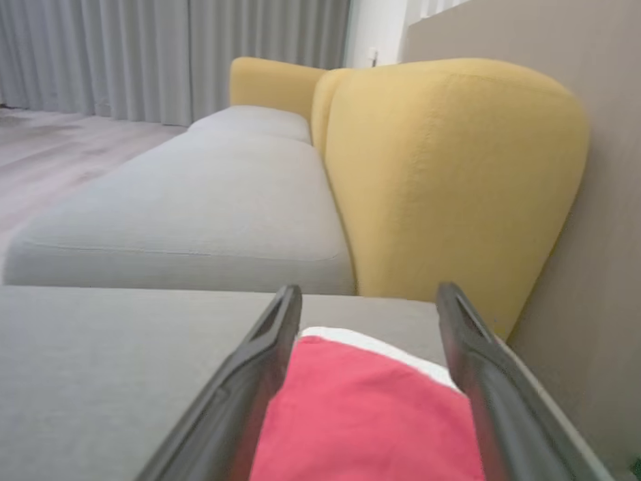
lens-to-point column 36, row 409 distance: 23.6 cm
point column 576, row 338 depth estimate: 49.4 cm
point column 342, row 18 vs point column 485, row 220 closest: point column 485, row 220
